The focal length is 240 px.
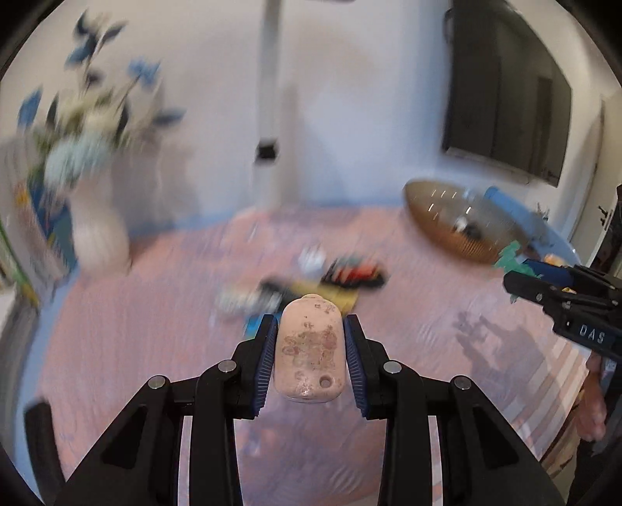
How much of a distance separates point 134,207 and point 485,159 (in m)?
0.79

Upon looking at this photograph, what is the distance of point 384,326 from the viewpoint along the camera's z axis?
25.3 centimetres

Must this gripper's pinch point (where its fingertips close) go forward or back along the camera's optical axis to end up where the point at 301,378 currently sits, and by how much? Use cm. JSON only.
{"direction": "back", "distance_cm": 3.8}

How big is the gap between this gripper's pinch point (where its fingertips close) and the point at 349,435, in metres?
0.12

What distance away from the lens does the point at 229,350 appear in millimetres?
221

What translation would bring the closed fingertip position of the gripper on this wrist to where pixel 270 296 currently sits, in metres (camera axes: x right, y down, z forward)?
(-0.041, 0.006, 0.127)

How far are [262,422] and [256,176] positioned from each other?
0.33 metres

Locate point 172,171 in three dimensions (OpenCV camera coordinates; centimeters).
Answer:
(-25.1, -16.3, 36.9)

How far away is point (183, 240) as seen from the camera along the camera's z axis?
346 millimetres

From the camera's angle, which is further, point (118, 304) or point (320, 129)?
point (320, 129)

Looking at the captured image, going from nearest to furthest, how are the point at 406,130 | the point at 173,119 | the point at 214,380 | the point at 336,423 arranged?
the point at 214,380 < the point at 336,423 < the point at 173,119 < the point at 406,130

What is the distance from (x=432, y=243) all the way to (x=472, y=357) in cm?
21.7

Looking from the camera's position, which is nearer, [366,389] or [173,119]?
[366,389]

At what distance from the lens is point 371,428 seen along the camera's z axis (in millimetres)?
164

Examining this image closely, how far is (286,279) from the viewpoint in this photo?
12.04 inches

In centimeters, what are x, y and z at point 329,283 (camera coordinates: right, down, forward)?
(2.5, 2.9, 28.4)

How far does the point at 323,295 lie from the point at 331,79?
0.38 metres

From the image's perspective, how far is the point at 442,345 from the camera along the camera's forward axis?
0.755ft

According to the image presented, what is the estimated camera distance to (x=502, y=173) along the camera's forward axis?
61.4 cm

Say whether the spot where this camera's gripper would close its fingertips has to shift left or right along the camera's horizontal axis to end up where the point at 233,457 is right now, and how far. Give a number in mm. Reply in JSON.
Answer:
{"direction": "left", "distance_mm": 19}

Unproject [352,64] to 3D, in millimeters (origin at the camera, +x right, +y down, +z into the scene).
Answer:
(83, -366, 331)

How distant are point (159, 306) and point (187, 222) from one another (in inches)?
9.45

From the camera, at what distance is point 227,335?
0.23 m

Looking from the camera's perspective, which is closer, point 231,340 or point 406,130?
point 231,340

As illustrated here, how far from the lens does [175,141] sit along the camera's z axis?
0.34 m

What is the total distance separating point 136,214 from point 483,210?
0.74 m

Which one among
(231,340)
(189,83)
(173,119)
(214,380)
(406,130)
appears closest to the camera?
(214,380)
